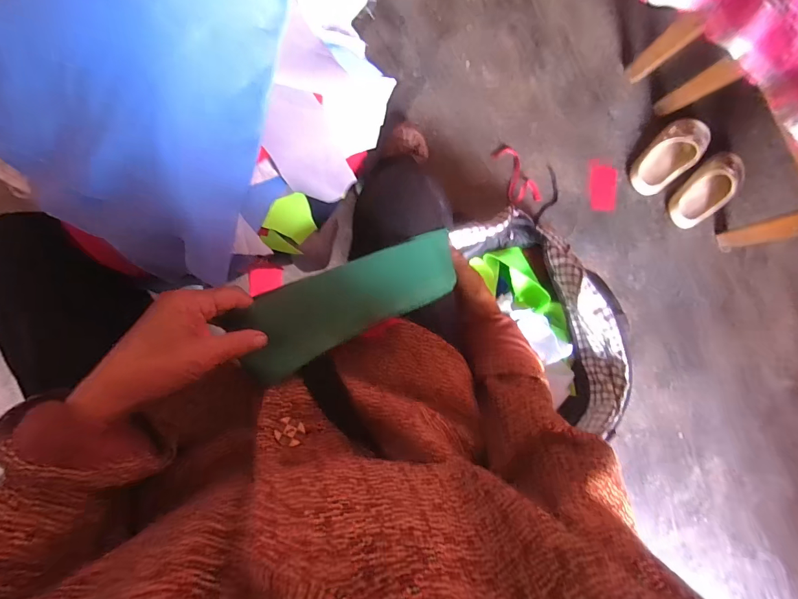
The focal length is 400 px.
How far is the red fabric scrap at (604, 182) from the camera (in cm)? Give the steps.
Edges: (597, 159), (595, 211)
True size parallel to the image plane ≈ 11.9 cm
Size in the image = √((597 - 595)² + (211 - 159)²) = 52 px
Distance = focal length × true size / size in the image = 400 × 11.9 / 52 = 91.5 cm
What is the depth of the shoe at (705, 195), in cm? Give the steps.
Edges: (674, 224), (740, 158)
True size parallel to the image plane ≈ 21.3 cm
Size in the image = √((740 - 674)² + (224 - 158)²) = 93 px
Distance = focal length × true size / size in the image = 400 × 21.3 / 93 = 91.6 cm
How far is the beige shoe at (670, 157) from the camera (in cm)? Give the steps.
Edges: (633, 189), (704, 123)
True size parallel to the image plane ≈ 22.2 cm
Size in the image = √((704 - 633)² + (189 - 123)²) = 97 px
Distance = focal length × true size / size in the image = 400 × 22.2 / 97 = 91.5 cm
